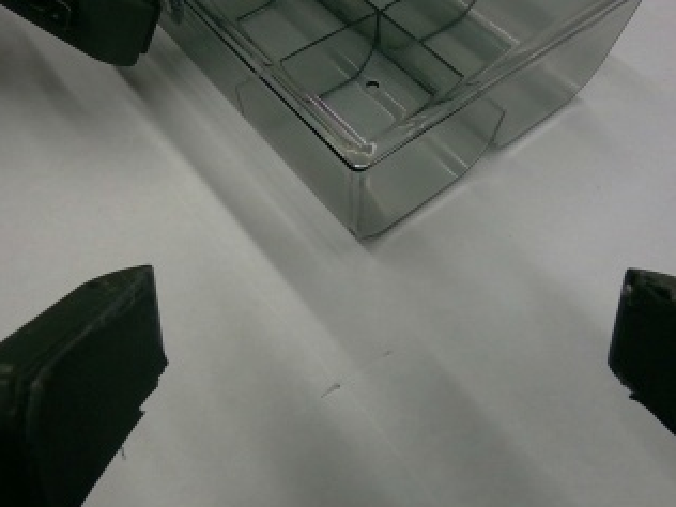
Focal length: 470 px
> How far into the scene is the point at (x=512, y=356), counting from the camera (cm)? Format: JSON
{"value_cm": 13.6}
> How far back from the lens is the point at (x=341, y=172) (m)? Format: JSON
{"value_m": 0.119}
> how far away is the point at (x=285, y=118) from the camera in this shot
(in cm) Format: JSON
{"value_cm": 13.0}
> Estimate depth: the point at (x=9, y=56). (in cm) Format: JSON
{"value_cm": 19.4}
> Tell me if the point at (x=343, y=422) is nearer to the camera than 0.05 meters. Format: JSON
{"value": false}
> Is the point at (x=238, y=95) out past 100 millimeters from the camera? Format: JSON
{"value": true}
